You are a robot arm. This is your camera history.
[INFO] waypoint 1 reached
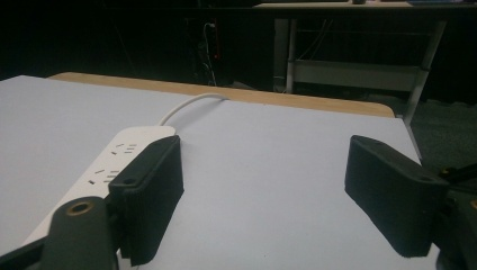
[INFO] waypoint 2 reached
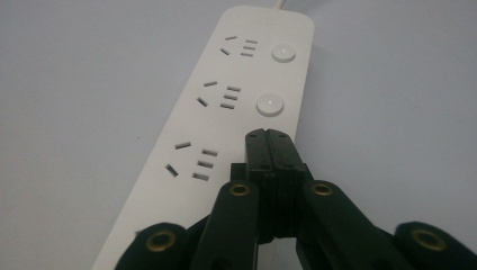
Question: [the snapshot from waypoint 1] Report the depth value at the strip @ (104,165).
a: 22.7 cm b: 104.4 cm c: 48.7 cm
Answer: a

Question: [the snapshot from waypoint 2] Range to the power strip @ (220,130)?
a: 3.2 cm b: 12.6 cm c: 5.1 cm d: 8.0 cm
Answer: b

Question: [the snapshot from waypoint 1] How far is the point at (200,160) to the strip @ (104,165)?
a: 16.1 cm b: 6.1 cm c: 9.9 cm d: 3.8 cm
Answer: c

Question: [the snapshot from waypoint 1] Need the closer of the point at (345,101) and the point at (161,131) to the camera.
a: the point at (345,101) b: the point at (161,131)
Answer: b

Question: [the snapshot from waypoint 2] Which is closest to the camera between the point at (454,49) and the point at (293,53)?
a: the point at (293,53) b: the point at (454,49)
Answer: a

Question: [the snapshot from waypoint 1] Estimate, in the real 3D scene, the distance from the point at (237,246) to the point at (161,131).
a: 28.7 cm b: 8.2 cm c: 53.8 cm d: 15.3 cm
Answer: d

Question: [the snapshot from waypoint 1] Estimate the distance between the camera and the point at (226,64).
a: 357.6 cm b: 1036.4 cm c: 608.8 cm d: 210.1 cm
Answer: d

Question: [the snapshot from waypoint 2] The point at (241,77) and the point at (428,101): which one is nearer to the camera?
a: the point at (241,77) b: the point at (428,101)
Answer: a

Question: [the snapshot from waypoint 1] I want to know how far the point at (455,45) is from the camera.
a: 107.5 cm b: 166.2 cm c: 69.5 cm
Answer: b

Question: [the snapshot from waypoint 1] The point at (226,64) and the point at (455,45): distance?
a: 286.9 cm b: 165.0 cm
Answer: b

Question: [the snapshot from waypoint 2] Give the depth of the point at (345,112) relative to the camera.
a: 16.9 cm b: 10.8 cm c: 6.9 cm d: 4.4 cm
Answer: a

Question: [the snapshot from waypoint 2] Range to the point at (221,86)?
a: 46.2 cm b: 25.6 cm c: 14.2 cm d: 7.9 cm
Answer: c

